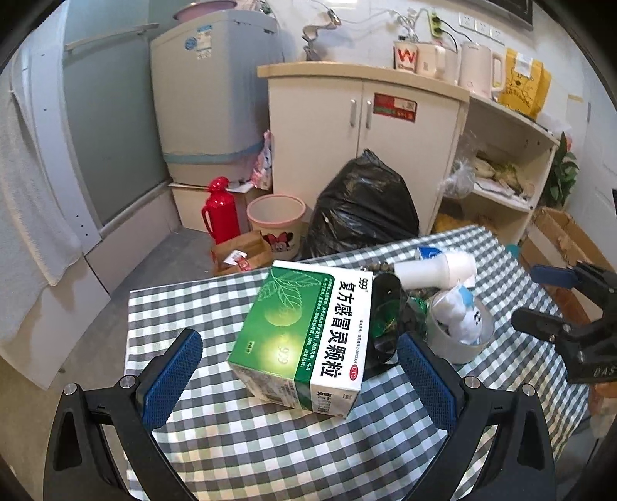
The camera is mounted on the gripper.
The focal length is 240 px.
1. i need the depth for the green medicine box @ (x=305, y=335)
Answer in millimeters.
133mm.
2. Which is nearer to us in this shot, the surface at (x=487, y=321) or the surface at (x=176, y=192)?
The surface at (x=487, y=321).
3. please estimate depth for the surface at (x=366, y=266)
Answer in millimeters.
281mm.
4. camera distance: the surface at (x=268, y=197) less than the surface at (x=238, y=120)?
No.
5. Where along the depth axis is the surface at (x=142, y=182), counting from the camera (millimeters)?
926mm.
6. Say the depth of the surface at (x=395, y=421). Answer in millimeters.
152mm.
